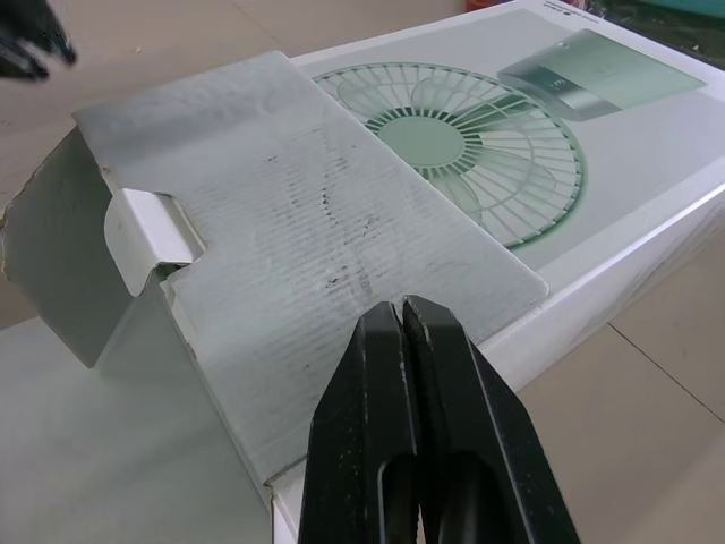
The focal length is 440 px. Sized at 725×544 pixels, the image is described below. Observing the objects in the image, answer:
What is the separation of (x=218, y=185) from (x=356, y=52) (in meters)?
0.101

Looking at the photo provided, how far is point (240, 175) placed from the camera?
136 mm

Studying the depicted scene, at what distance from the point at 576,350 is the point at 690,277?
8.6cm

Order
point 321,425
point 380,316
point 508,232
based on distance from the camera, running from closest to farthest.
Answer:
point 321,425, point 380,316, point 508,232

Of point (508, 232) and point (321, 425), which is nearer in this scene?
point (321, 425)

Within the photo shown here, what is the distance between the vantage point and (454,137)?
0.508 feet

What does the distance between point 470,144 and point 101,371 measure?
0.169 m

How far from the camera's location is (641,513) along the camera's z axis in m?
0.153

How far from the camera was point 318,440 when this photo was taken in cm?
6.6

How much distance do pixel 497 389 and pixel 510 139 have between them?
11.2cm

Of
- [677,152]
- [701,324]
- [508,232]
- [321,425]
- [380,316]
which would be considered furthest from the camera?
[701,324]

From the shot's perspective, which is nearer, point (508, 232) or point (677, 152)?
point (508, 232)

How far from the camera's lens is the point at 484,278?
11.2cm

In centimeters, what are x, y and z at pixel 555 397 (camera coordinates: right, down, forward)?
(7.7, 5.1, 17.8)

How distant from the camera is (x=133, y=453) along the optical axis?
15.9cm

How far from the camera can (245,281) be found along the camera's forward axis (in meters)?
0.110

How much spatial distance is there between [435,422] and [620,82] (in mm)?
188

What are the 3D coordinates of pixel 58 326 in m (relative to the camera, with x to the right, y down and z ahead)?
(-0.109, 0.020, 0.157)

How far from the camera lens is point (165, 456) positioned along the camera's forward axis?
0.159 meters

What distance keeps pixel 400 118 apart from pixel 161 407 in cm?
14.2

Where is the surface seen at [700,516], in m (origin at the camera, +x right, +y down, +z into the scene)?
(0.117, 0.085, 0.153)

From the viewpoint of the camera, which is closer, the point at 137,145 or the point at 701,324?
the point at 137,145

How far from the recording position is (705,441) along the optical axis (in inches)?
6.67
